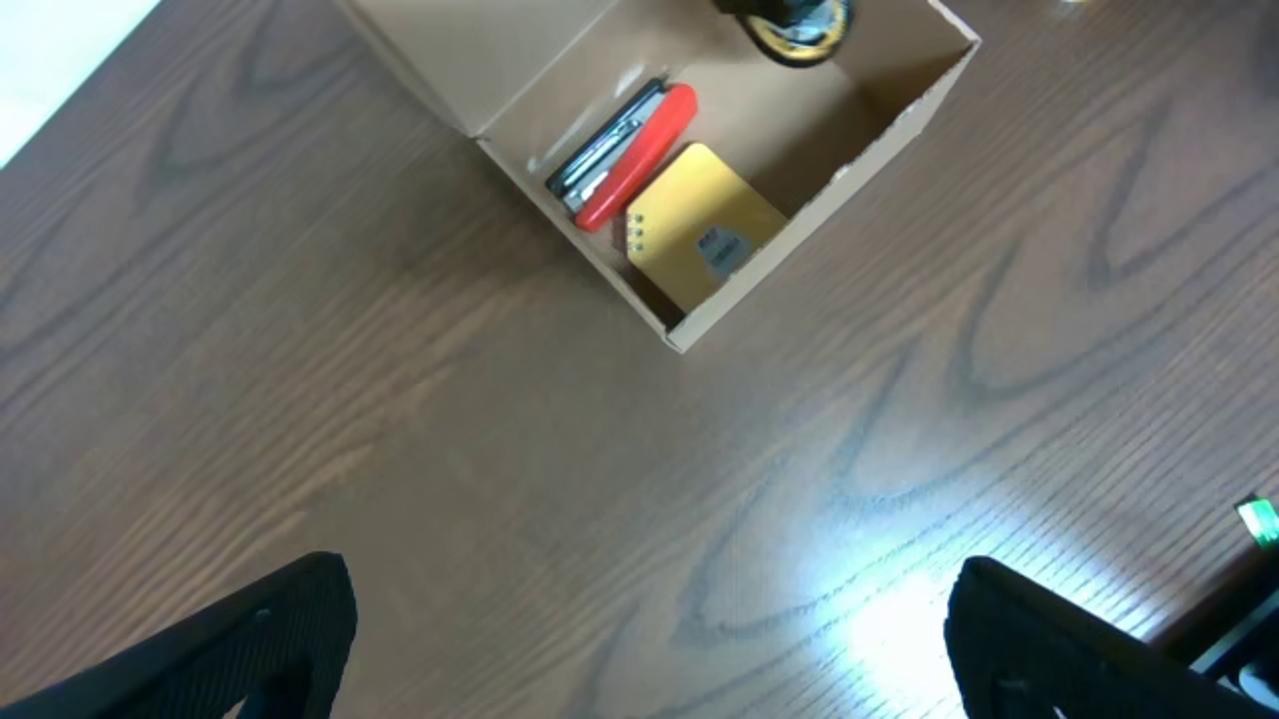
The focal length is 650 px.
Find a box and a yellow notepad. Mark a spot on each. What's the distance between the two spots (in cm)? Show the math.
Box: pixel (526, 68), depth ≈ 30.6 cm
Yellow notepad: pixel (704, 220), depth ≈ 37.9 cm
Offset in the image plane ≈ 10.7 cm
Depth offset = 37.9 − 30.6 = 7.3 cm
Total distance = √(offset in the image plane² + depth offset²) = √(10.7² + 7.3²) = 13.0 cm
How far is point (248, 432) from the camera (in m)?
0.428
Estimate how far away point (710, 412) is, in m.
0.386
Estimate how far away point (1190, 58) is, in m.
0.359
